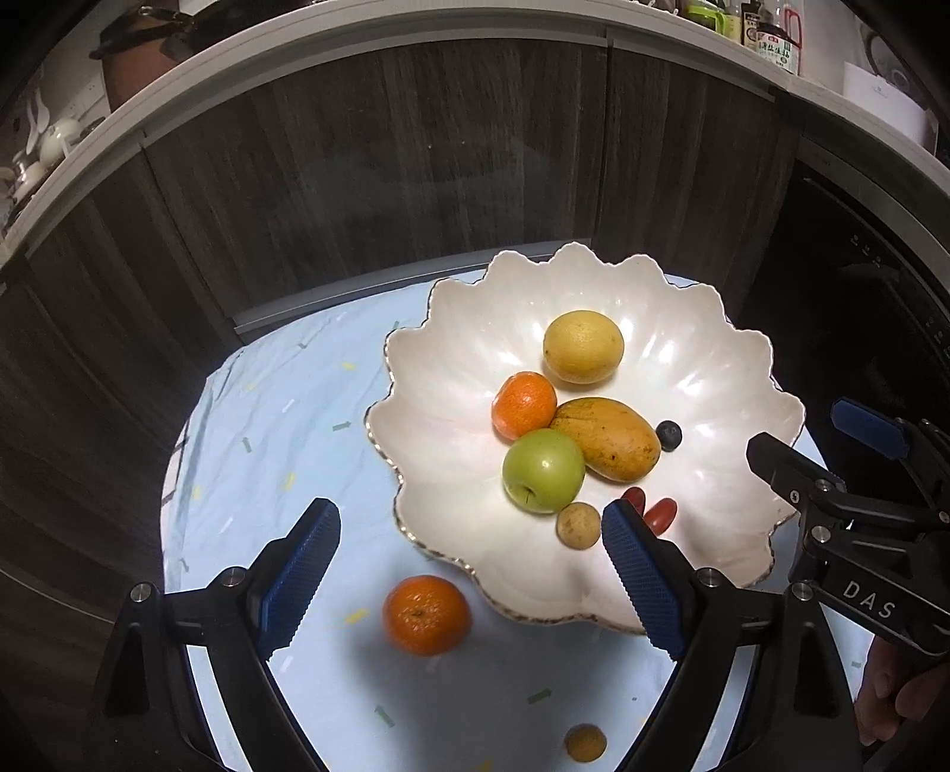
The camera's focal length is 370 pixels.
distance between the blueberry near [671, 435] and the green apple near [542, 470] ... 0.11 metres
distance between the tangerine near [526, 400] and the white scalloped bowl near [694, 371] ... 0.16 metres
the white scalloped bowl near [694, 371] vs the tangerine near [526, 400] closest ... the tangerine
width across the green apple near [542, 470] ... 0.05 metres
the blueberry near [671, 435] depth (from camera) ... 0.23 metres
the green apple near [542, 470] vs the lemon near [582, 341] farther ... the lemon
